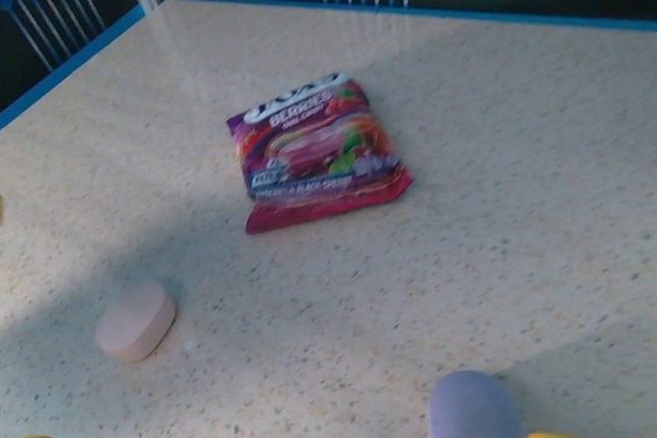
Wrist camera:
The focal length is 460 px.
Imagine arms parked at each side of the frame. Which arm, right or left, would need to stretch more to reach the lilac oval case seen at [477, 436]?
left
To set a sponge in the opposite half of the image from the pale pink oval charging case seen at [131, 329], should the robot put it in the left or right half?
right
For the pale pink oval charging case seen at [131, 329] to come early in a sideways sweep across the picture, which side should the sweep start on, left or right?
left
